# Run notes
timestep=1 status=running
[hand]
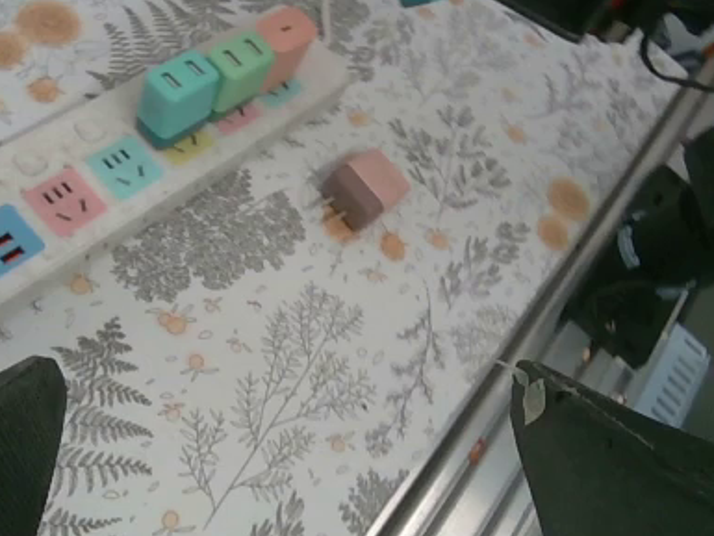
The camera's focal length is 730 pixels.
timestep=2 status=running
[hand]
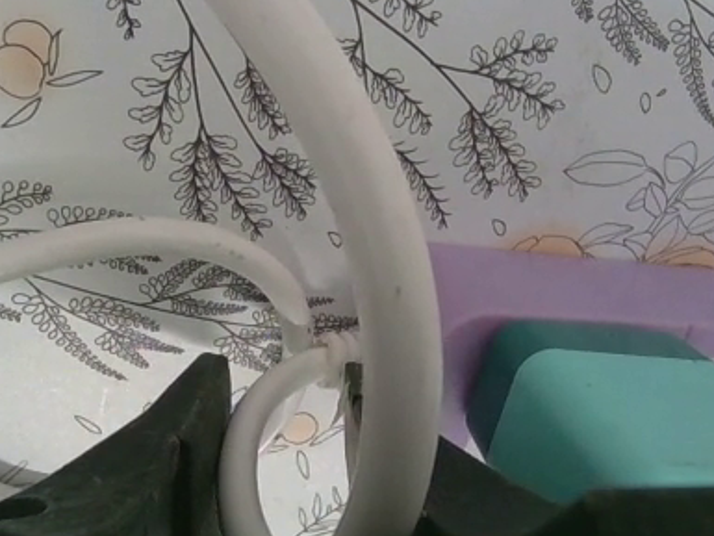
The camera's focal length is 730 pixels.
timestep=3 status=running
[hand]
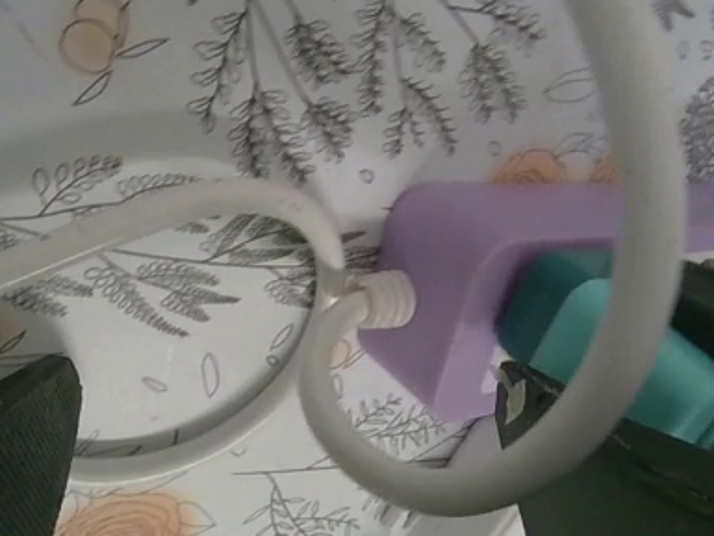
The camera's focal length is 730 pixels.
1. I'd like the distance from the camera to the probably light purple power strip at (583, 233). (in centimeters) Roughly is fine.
17
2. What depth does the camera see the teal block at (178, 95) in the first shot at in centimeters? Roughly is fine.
39
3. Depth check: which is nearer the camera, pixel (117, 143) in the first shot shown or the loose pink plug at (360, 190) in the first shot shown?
pixel (117, 143) in the first shot shown
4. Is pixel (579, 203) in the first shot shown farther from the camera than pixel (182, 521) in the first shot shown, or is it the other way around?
pixel (579, 203) in the first shot shown
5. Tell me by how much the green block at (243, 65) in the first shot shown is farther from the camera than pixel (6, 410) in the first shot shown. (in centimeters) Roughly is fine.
31
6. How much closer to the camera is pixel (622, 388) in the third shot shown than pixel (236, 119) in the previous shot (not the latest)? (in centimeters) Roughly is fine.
5
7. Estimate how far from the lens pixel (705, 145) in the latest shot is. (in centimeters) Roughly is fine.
24
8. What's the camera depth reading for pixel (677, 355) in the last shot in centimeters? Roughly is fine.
14
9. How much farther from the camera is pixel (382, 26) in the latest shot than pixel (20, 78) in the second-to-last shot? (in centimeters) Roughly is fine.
3
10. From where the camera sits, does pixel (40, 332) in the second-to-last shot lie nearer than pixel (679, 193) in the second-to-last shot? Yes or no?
yes
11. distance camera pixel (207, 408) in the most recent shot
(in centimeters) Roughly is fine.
17
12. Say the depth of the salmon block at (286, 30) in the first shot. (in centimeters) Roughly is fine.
45
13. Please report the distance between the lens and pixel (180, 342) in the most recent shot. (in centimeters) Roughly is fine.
16
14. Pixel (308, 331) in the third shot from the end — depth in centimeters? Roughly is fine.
45
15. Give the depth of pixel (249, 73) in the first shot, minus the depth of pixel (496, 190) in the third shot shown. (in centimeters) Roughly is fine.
24
